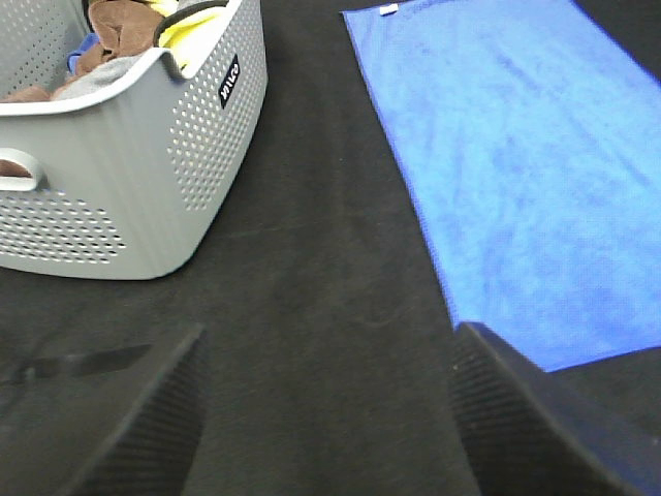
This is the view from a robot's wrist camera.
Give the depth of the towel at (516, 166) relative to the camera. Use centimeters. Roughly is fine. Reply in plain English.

Relative to the camera, the towel at (516, 166) sits at a depth of 52cm.

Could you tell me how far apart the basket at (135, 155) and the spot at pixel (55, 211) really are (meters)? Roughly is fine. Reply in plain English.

The Euclidean distance from the basket at (135, 155) to the spot at pixel (55, 211) measures 0.08m.

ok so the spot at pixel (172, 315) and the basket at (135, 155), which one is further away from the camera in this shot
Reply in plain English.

Seen from the camera, of the spot at pixel (172, 315) and the basket at (135, 155) the further one is the spot at pixel (172, 315).

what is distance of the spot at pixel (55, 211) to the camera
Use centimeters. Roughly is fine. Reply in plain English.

Looking through the camera, the spot at pixel (55, 211) is about 37cm away.

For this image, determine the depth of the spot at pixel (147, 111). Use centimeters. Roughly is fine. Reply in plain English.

The spot at pixel (147, 111) sits 34cm from the camera.

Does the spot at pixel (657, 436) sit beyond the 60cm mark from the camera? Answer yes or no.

no

